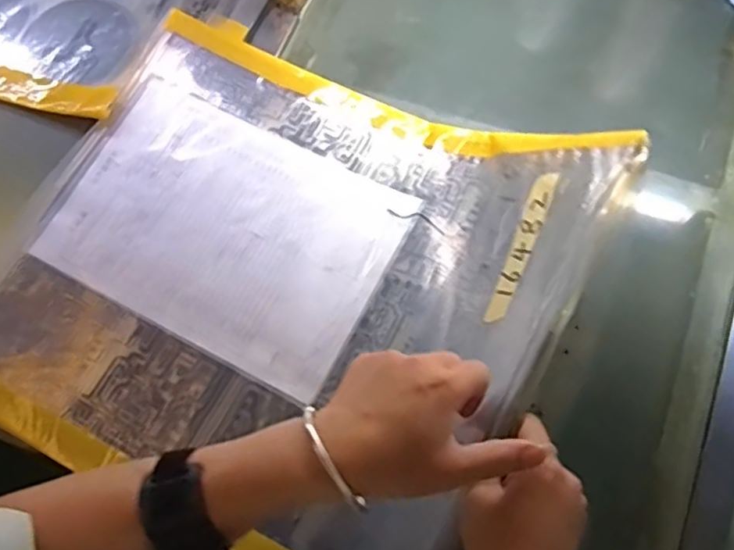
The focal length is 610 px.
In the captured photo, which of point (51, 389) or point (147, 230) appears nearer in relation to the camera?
point (51, 389)

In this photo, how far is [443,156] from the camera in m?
0.576

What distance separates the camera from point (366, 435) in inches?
13.77

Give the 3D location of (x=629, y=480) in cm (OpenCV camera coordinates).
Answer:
(21.1, 16.6, 49.2)

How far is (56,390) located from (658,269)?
0.532 meters

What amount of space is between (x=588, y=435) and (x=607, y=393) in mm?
39

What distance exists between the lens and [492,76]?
2.572ft

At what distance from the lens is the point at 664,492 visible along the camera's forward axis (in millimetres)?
482

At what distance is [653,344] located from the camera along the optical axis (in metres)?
0.532

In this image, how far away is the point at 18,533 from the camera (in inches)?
12.36

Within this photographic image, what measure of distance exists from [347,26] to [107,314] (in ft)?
1.242

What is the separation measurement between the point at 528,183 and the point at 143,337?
1.146 ft

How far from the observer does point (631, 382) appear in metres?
0.522

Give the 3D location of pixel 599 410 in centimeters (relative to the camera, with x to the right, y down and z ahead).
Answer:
(19.6, 11.6, 51.9)

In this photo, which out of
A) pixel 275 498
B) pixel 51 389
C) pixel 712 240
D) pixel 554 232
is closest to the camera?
pixel 275 498

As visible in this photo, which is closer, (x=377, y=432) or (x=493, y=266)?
(x=377, y=432)

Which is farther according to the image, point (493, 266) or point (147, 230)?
point (147, 230)

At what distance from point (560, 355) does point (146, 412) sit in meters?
0.337

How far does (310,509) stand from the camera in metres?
0.470

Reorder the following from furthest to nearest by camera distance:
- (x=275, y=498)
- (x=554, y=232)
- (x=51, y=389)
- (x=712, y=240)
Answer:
(x=712, y=240) > (x=51, y=389) > (x=554, y=232) > (x=275, y=498)

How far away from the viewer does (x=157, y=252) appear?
0.559 meters

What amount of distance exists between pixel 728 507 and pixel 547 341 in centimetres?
22.7

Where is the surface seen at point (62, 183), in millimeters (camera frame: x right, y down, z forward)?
(-286, -86, 570)
